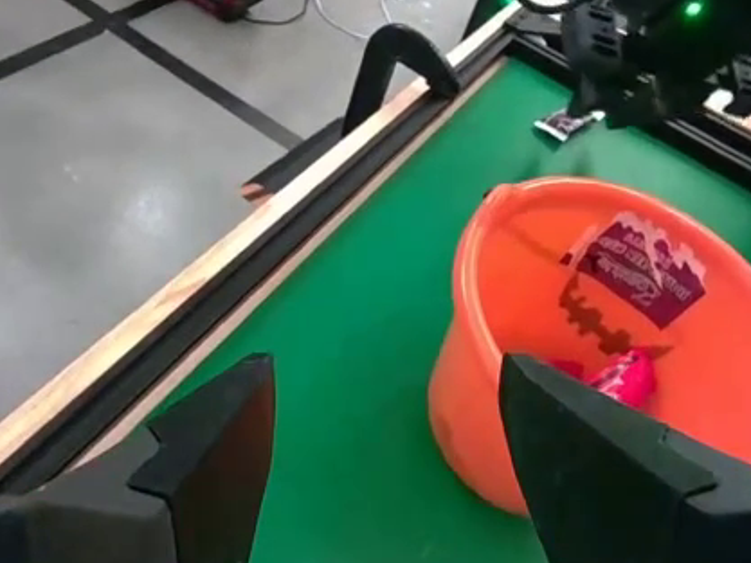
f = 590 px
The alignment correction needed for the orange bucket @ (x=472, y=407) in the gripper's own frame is 4.6 cm to the right and 8.3 cm down.
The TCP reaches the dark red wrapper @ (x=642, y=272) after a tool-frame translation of 15.2 cm to the right, 4.7 cm down and 20.3 cm forward.
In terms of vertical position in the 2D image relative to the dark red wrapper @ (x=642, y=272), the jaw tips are further down.
